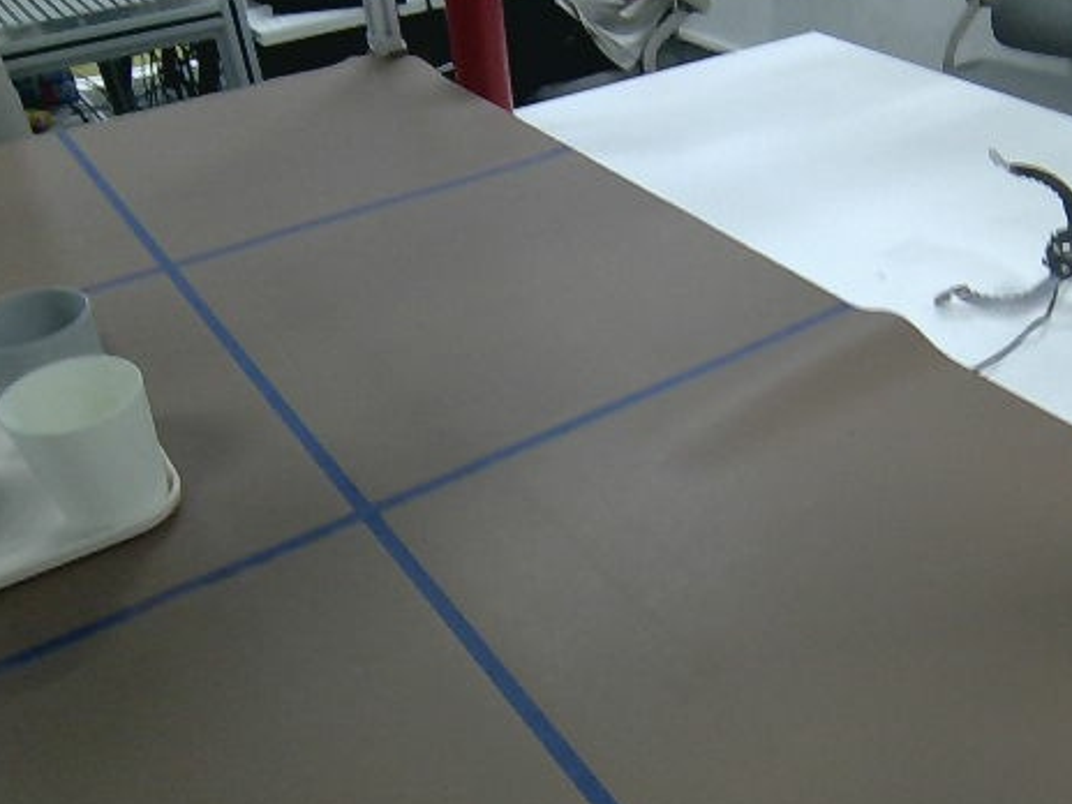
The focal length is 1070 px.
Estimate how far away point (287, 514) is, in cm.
64.2
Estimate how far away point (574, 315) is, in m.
0.815
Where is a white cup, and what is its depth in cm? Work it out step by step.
Position in the image: (79, 421)
Edge pixels: (58, 360), (105, 527)
Size in pixels = √((105 - 58)² + (527 - 360)²) = 173 px
Real size ≈ 10.0 cm
Depth = focal length · real size / size in pixels = 1070 · 10.0 / 173 = 61.8 cm
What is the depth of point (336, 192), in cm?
100.4
